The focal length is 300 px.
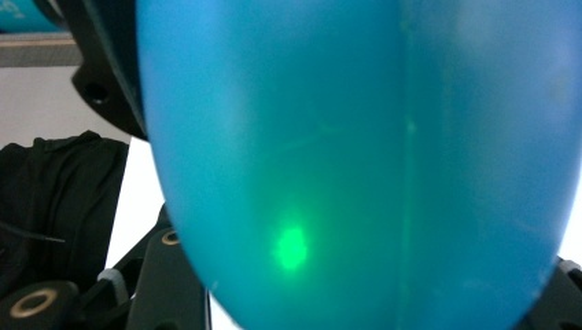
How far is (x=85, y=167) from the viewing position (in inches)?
14.41

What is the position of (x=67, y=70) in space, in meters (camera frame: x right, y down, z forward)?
(-0.966, -0.413, 1.287)

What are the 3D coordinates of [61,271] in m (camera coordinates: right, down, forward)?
(-0.251, 0.116, 0.325)

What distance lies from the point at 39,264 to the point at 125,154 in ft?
0.506

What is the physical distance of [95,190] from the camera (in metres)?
0.353

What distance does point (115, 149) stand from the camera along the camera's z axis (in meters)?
0.397

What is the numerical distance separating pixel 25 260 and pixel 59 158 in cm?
12.2

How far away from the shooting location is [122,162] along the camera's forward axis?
0.388m

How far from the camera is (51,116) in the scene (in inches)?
45.21

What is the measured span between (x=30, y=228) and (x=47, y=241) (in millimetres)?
21

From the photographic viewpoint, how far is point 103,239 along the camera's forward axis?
1.119 ft

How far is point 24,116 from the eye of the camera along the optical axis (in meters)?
1.154

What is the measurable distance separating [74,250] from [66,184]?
0.261ft

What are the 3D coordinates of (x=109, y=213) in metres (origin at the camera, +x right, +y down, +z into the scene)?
(-0.212, 0.056, 0.348)

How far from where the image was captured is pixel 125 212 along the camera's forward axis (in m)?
0.219

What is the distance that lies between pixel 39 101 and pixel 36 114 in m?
0.070

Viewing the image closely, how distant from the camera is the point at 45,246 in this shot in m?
0.320
